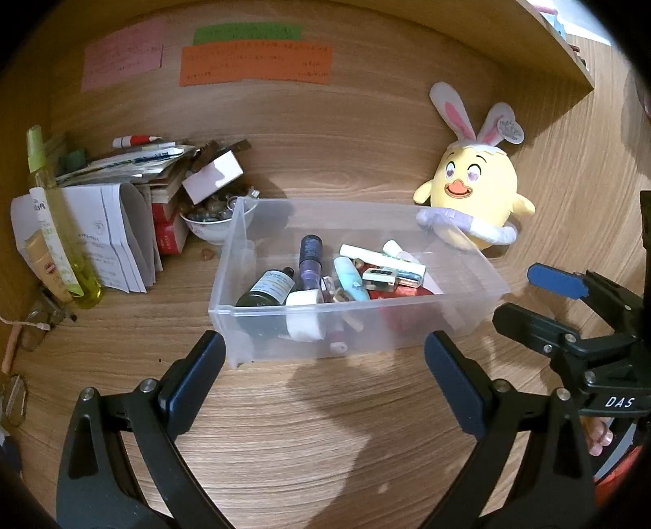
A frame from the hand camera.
The surface at (509, 199) — depth (metres)? -> From where the picture was taken, the surface at (509, 199) is about 0.283m away.
Depth order question: does the surface at (481, 292) come after the surface at (376, 140) going away from the camera? (yes/no) -> no
how far behind the surface at (520, 369), depth-wise, is the surface at (364, 53) (metres)? -> From the camera, the surface at (364, 53) is more distant than the surface at (520, 369) by 0.061m.
